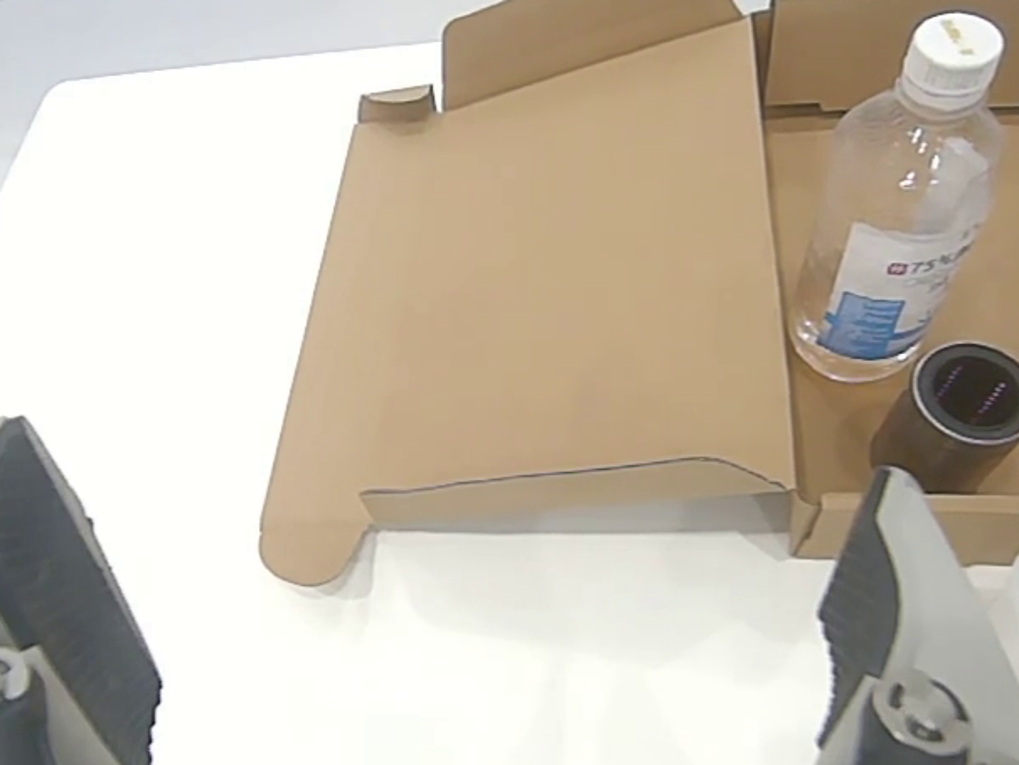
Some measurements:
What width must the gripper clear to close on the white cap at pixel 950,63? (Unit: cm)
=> The white cap at pixel 950,63: about 3.0 centimeters.
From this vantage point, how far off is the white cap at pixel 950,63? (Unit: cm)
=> I'd say 27.1 centimeters.
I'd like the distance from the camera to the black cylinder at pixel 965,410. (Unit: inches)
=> It's about 13.6 inches away.
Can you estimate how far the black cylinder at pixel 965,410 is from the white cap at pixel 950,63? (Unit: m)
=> 0.148 meters
